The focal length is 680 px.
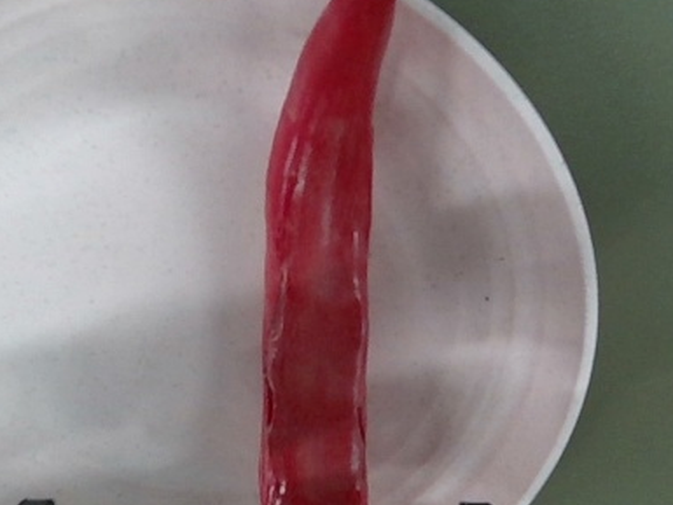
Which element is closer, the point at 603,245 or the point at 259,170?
the point at 259,170

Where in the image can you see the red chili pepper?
(322,308)

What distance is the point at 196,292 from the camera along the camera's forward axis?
176mm

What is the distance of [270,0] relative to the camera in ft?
0.46

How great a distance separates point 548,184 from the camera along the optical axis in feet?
0.49

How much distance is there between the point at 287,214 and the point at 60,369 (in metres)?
0.09

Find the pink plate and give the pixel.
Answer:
(2, 271)

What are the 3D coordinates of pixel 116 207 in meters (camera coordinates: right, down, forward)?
(-0.054, -0.011, 0.165)

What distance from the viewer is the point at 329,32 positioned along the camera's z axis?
0.13m

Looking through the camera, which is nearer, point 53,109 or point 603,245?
point 53,109

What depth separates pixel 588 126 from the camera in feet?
0.57

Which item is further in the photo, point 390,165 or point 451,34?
point 390,165

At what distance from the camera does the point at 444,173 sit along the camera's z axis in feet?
0.54

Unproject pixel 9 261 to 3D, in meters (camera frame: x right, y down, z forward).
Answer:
(-0.083, 0.002, 0.168)

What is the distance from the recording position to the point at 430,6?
0.431 feet

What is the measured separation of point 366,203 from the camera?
144 mm

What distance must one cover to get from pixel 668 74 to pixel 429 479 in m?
0.12

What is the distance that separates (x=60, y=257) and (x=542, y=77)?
128mm

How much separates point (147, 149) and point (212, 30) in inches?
1.27
